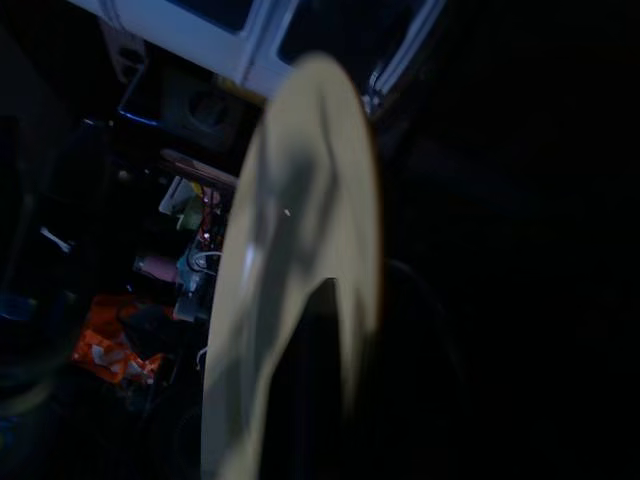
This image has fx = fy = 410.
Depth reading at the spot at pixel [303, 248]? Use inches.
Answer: 6.8 inches
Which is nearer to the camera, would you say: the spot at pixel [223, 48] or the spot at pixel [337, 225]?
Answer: the spot at pixel [337, 225]
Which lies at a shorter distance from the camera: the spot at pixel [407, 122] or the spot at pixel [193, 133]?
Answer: the spot at pixel [407, 122]
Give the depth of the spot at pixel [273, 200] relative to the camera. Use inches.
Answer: 8.0 inches
